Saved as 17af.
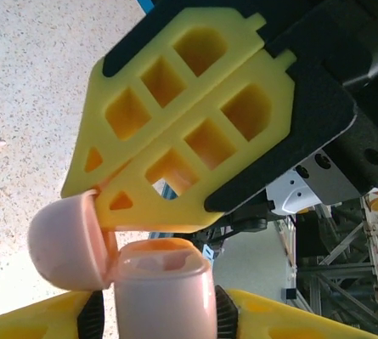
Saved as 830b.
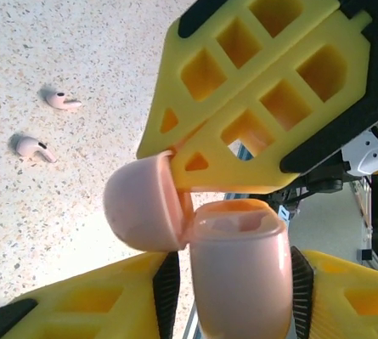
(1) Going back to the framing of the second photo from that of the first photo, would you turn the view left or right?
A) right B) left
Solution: B
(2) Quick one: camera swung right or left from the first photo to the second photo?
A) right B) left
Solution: B
